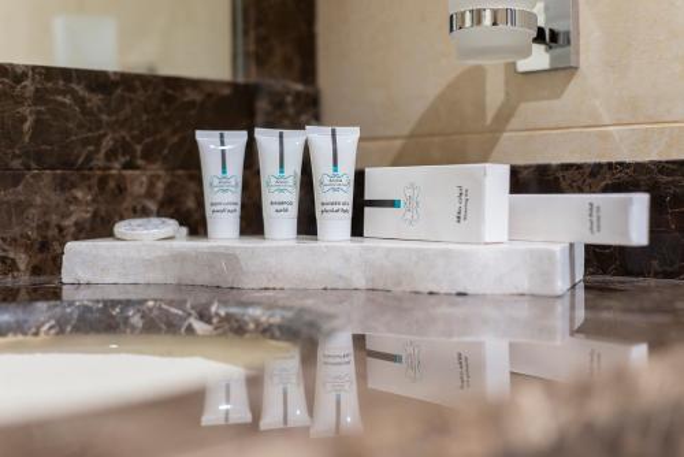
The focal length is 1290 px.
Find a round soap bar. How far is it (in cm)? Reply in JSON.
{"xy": [145, 229], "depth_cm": 103.6}
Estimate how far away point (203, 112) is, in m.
1.22
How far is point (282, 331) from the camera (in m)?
0.88
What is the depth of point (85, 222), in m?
1.14
